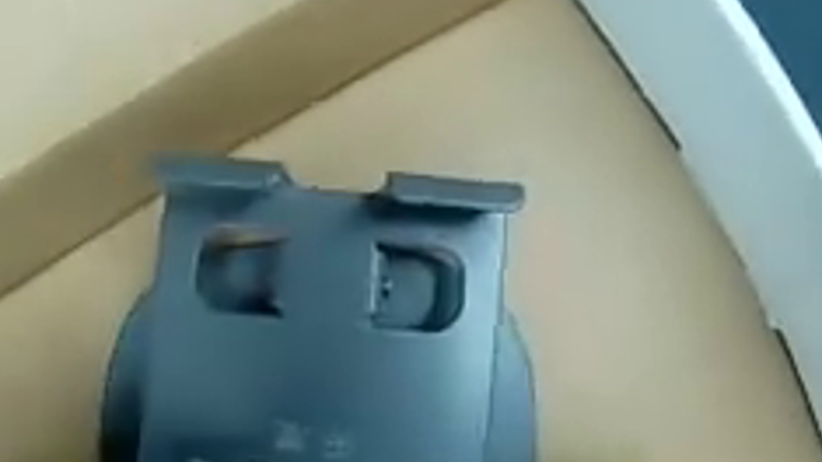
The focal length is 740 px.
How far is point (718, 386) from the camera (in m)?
0.142
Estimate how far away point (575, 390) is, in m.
0.143
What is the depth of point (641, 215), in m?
0.146
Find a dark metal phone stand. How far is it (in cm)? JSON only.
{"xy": [320, 442], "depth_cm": 12.0}
